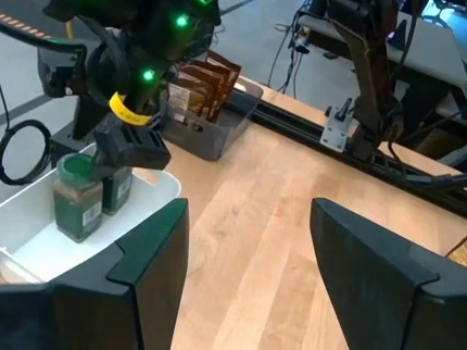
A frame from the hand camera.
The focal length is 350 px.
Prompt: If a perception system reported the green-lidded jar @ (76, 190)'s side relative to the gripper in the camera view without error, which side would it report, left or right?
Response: left

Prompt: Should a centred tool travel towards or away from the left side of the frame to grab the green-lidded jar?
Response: towards

